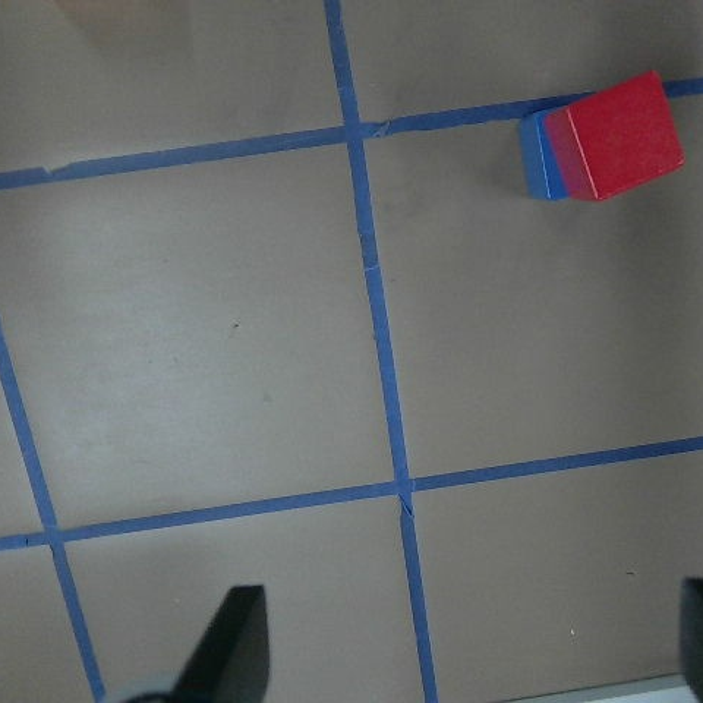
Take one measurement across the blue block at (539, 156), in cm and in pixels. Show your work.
True span ≈ 5.0 cm
Edge pixels: (529, 114), (550, 199)
Span in pixels = √((550 − 529)² + (199 − 114)²) = 88 px
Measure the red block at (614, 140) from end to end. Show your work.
True span ≈ 5.9 cm
Edge pixels: (559, 163), (671, 117)
Span in pixels = √((671 − 559)² + (163 − 117)²) = 121 px
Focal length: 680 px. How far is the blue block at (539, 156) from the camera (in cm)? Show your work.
Depth = focal length × true span ÷ span in pixels = 680 × 5.0 ÷ 88 = 38.6 cm
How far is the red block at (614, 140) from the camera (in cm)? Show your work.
Depth = focal length × true span ÷ span in pixels = 680 × 5.9 ÷ 121 = 33.2 cm
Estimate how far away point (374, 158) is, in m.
0.424
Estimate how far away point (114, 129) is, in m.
0.411
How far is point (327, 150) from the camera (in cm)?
42.1
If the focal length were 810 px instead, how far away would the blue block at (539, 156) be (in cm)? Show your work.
Depth = focal length × true span ÷ span in pixels = 810 × 5.0 ÷ 88 = 46.0 cm
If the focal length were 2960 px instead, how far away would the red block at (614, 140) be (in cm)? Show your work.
Depth = focal length × true span ÷ span in pixels = 2960 × 5.9 ÷ 121 = 144.3 cm
